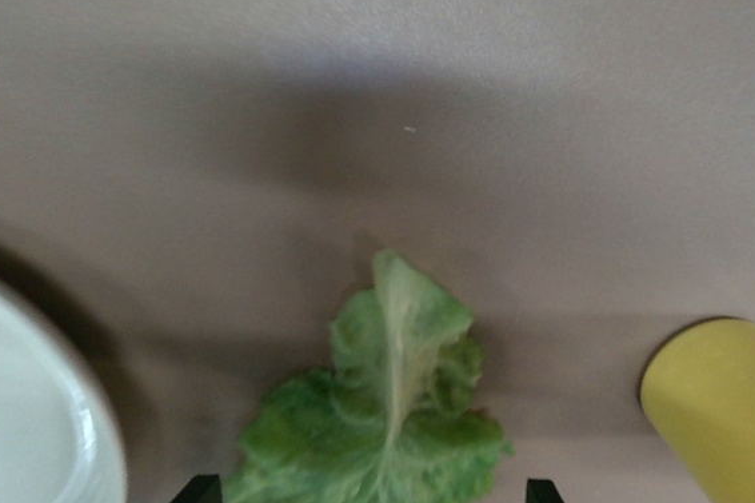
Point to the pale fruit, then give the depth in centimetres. No pale fruit in view.
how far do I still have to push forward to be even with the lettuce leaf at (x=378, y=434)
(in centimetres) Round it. 5 cm.
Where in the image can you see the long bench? Not found.
